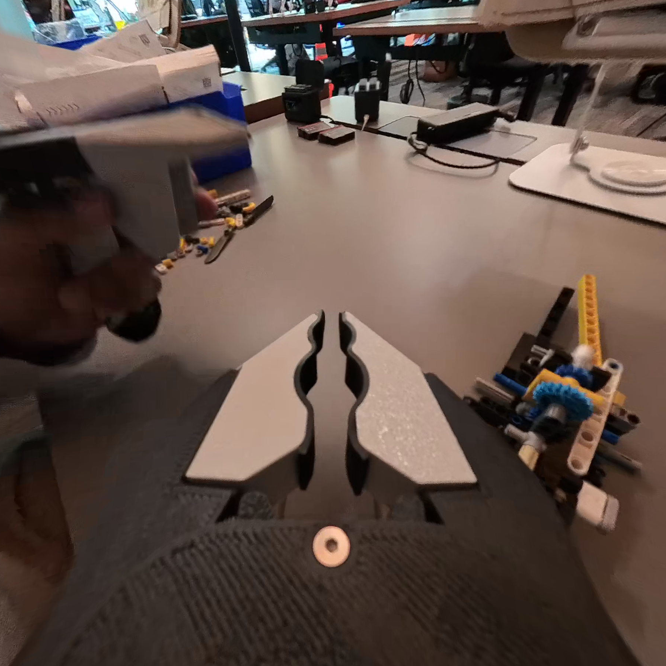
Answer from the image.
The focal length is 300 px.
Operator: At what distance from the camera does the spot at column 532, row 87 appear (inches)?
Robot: ~61.8 in.
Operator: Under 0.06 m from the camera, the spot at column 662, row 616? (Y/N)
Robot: N.
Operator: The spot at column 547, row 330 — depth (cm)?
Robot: ~20.5 cm.
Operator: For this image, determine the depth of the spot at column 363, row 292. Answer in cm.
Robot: ~27.2 cm.
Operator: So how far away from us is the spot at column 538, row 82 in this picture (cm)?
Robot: ~155.7 cm.
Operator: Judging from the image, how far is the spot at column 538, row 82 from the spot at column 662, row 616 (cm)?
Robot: ~219.7 cm.
